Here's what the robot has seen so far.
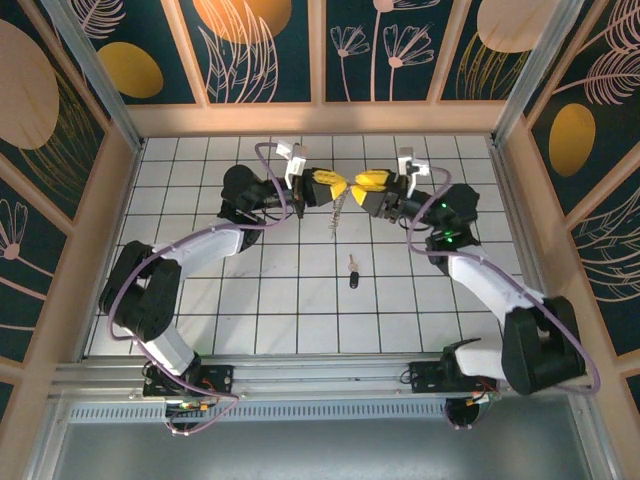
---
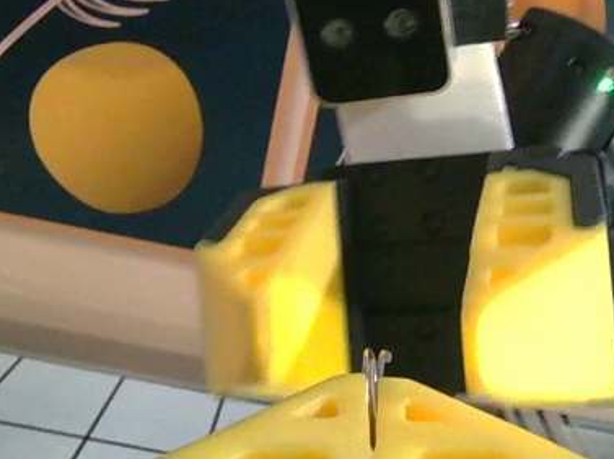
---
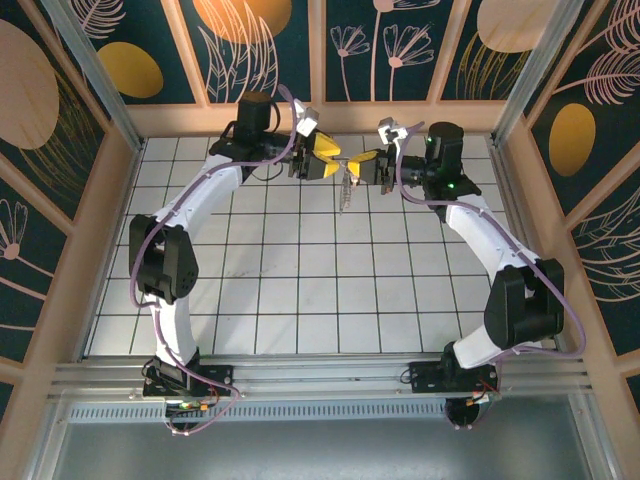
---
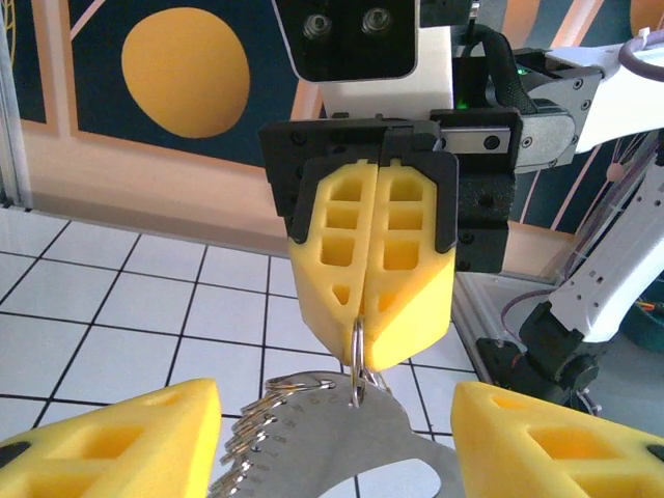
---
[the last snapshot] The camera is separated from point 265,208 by 0.718 m.
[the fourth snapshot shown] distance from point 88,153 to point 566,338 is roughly 0.714 m
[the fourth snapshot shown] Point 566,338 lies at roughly 0.461 m from the camera.
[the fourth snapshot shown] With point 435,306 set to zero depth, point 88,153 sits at 0.515 m.
